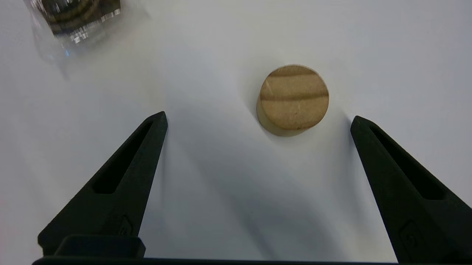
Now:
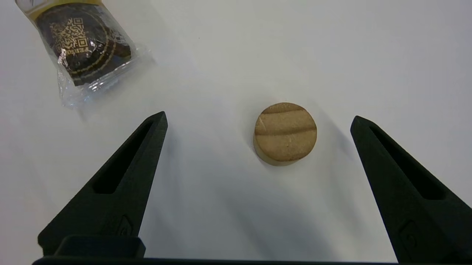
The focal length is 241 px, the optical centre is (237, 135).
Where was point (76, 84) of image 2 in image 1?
[55, 34]
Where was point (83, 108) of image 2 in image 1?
[66, 65]
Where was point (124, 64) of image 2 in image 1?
[112, 16]
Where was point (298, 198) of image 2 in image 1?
[301, 171]
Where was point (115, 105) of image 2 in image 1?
[103, 62]
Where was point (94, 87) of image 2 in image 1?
[77, 41]
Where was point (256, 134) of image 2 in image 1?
[262, 98]
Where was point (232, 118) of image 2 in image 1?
[234, 83]
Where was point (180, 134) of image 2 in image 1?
[176, 98]
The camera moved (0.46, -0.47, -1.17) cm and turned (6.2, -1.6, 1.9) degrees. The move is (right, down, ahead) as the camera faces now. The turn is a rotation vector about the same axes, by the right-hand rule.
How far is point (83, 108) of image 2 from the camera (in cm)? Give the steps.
Same point in image 1: (66, 65)
Lens distortion: small
Without the rotation = (66, 65) rotated by (-6.2, 1.6, -1.9) degrees = (78, 99)
Shift in y = 99 − 108 = -9 px, too small to triangulate
Estimated depth ≈ 15.7 cm
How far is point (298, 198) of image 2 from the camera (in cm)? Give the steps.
Same point in image 1: (301, 171)
Lens distortion: small
Without the rotation = (301, 171) rotated by (-6.2, 1.6, -1.9) degrees = (311, 196)
Shift in x = 311 − 298 = 13 px
Pixels from centre = 311 − 237 = 74 px
Depth = (focal length × move right − pixels from centre × move ahead) / shift = (241 × 0.46 − 74 × (-1.17)) / 13 = (110.86 − (-86.58)) / 13 = 197.44 / 13 = 15.2 cm
